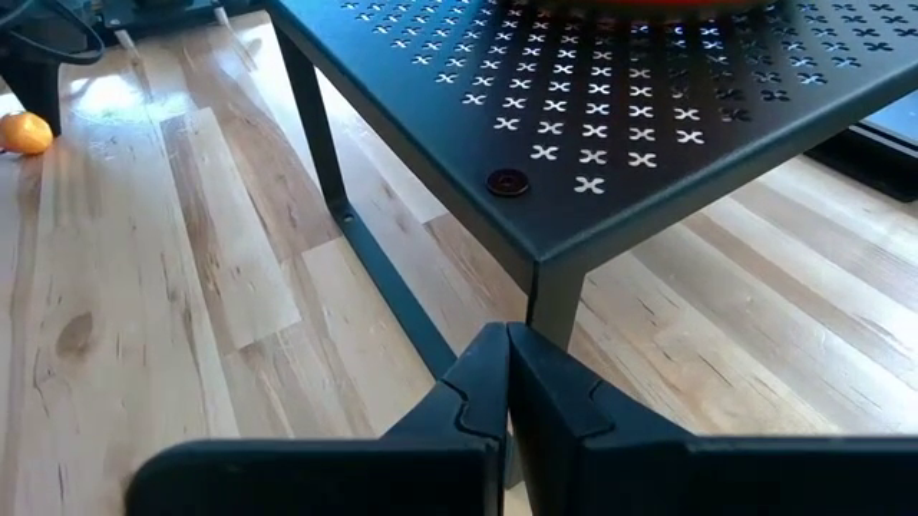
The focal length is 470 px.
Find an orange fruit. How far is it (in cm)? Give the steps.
Location: (23, 132)
Edges: (27, 112), (27, 155)
Span in pixels = 155 − 112 = 43 px
Physical span ≈ 3.3 cm
Distance from the camera = focal length × physical span / span in pixels = 470 × 3.3 / 43 = 36.1 cm
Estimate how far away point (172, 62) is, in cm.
48.5
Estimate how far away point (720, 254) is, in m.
0.26
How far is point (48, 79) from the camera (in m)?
0.37
